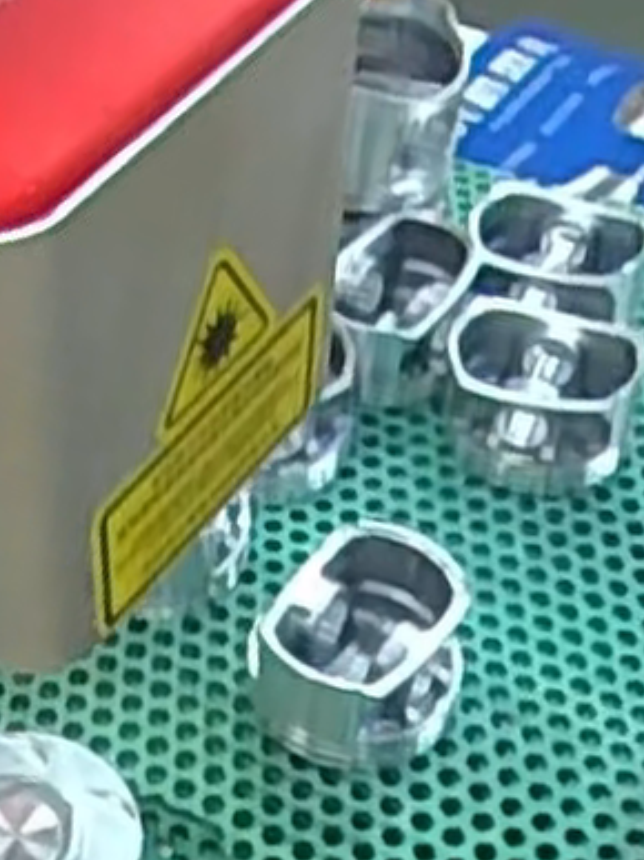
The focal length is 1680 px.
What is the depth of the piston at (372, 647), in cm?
60.0
